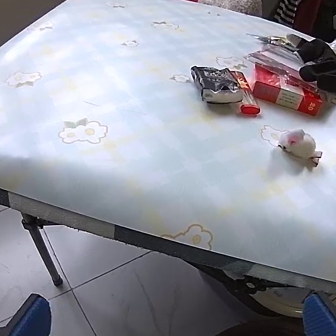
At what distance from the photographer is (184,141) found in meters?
0.296

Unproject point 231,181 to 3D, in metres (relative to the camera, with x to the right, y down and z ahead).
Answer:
(0.054, 0.011, 0.268)

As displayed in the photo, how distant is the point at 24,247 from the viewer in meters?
0.717

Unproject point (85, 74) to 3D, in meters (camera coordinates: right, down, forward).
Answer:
(-0.098, -0.113, 0.361)

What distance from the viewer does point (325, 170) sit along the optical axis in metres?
0.297

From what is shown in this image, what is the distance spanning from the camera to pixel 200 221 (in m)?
0.241

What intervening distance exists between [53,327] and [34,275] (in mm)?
139

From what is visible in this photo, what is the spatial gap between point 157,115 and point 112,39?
0.192 m

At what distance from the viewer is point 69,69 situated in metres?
0.366

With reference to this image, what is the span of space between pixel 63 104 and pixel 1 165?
0.096 metres

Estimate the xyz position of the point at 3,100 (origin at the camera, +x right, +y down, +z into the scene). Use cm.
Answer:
(-18.3, -7.9, 31.6)

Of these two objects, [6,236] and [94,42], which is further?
[6,236]

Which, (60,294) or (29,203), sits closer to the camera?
(29,203)

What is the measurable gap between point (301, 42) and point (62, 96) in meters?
0.346

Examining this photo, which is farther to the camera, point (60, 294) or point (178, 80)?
point (60, 294)

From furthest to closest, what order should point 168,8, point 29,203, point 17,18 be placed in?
1. point 17,18
2. point 168,8
3. point 29,203

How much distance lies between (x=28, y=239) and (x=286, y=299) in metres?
0.613

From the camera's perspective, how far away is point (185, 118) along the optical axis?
0.321 metres

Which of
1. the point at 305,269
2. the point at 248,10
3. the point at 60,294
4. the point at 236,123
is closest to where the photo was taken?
the point at 305,269

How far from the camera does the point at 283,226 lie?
9.60 inches

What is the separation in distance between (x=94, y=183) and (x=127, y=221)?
0.139ft

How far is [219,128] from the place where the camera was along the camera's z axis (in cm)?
31.7

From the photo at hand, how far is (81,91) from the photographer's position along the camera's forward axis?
13.21 inches
